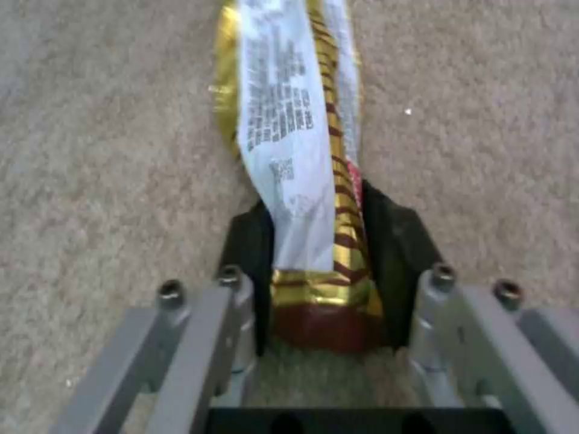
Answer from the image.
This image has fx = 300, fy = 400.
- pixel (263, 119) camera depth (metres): 0.117
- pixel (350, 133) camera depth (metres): 0.125
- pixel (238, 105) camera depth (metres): 0.125
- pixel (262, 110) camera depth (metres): 0.119
